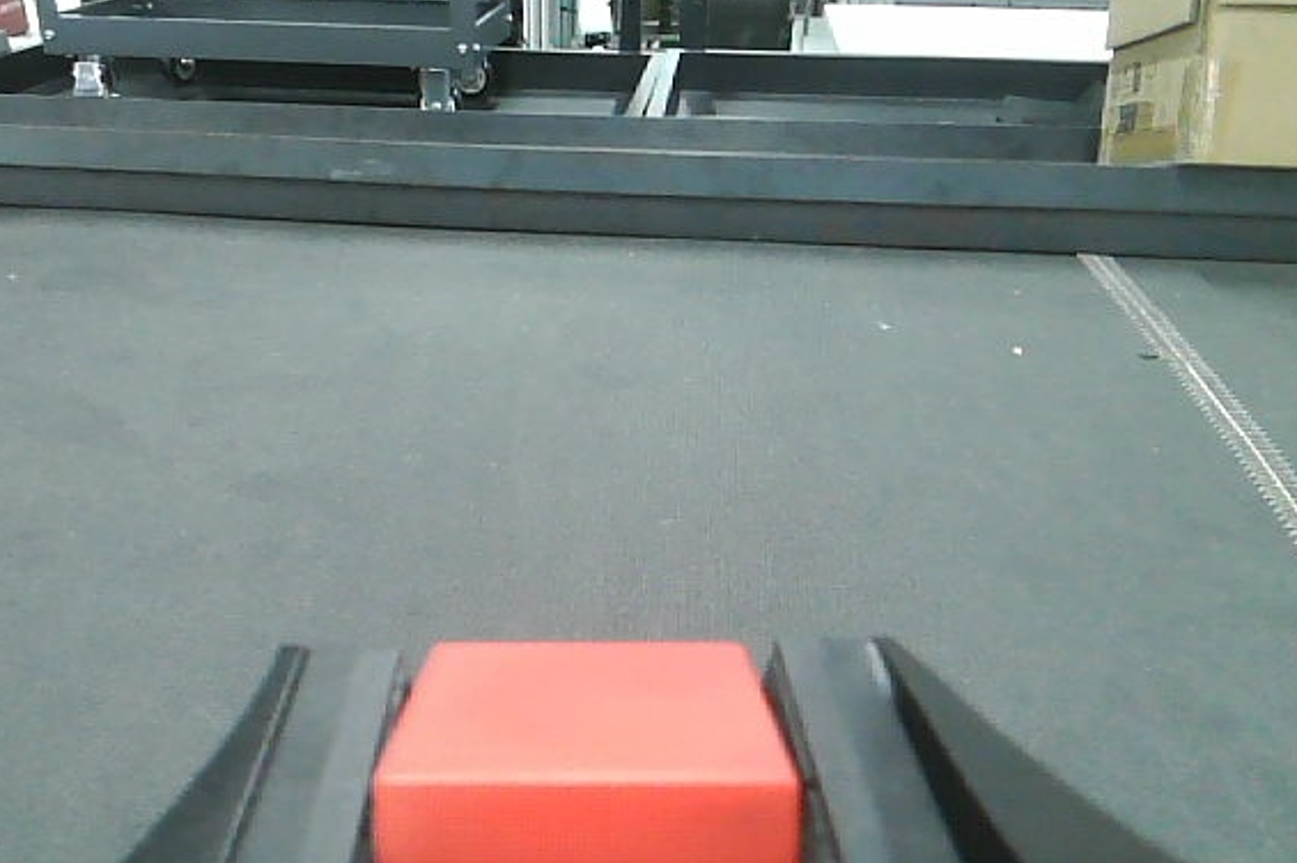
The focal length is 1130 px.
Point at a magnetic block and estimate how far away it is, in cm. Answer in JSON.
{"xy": [591, 802], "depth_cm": 8.7}
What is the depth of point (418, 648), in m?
0.515
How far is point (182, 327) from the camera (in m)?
0.837
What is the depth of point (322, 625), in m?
0.531
